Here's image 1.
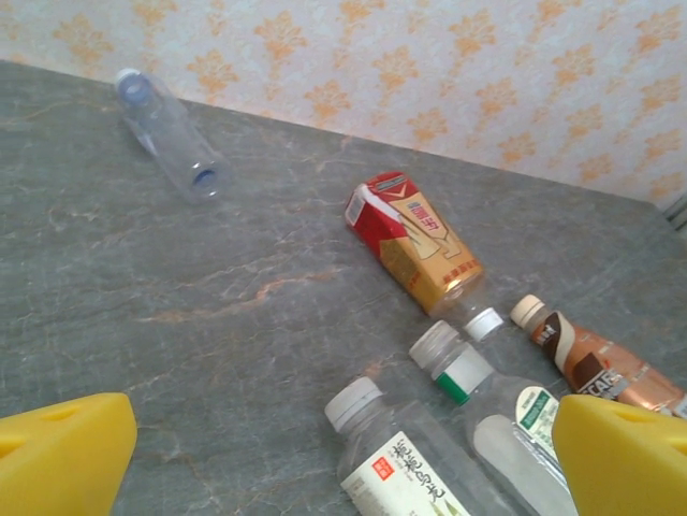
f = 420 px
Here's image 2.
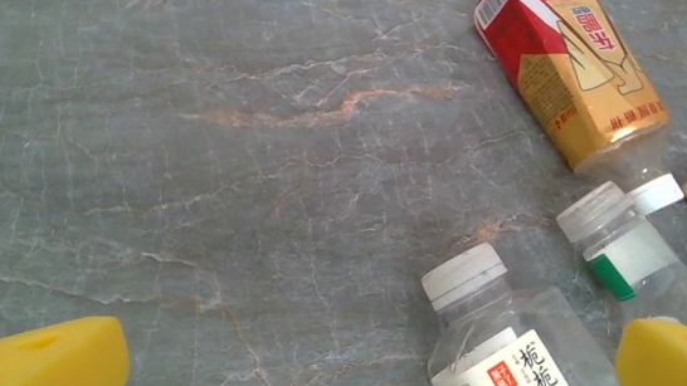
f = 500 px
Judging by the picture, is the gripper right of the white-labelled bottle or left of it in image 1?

left

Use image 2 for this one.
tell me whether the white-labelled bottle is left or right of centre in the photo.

right

